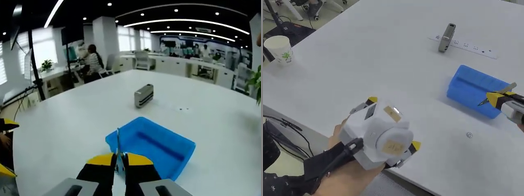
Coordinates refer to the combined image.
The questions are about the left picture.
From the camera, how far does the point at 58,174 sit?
0.165 metres

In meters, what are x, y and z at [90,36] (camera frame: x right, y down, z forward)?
(-1.653, -2.676, 3.943)

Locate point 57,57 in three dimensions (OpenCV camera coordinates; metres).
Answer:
(-2.693, -1.552, 3.251)

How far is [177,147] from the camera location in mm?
223

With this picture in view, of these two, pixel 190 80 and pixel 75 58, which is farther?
pixel 75 58

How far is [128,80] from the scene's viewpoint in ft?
2.632

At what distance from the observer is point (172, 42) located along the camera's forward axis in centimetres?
476.6

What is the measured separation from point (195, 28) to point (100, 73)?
5250mm

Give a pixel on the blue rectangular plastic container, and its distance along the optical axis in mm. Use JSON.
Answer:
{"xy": [159, 146], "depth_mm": 253}

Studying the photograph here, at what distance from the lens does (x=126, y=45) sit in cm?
524.9

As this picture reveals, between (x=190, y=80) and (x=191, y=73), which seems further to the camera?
(x=191, y=73)

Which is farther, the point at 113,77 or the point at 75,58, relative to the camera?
the point at 75,58

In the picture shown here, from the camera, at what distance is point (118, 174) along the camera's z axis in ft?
0.616

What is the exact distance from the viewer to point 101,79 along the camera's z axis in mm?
864

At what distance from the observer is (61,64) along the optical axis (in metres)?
3.448

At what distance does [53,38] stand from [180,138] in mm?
4586

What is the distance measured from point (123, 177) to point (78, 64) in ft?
7.823

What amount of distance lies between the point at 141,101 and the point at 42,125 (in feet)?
1.361
